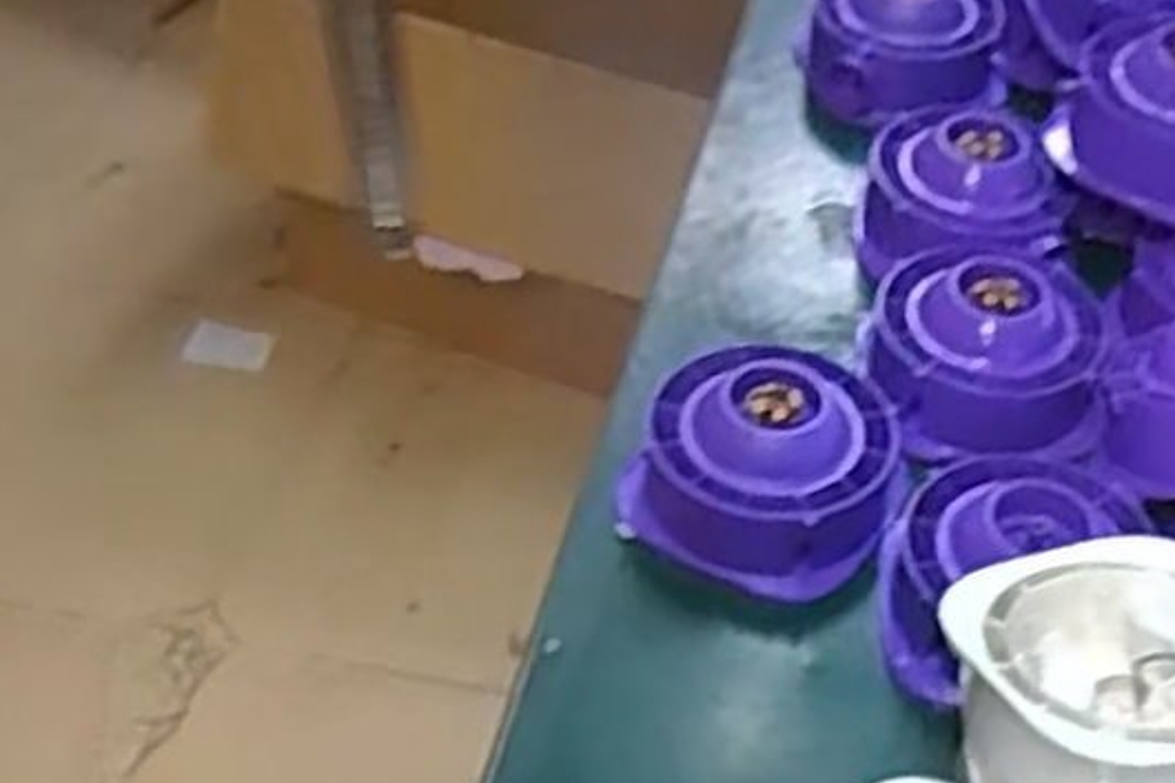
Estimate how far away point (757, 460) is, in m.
0.804
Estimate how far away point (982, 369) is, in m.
0.867
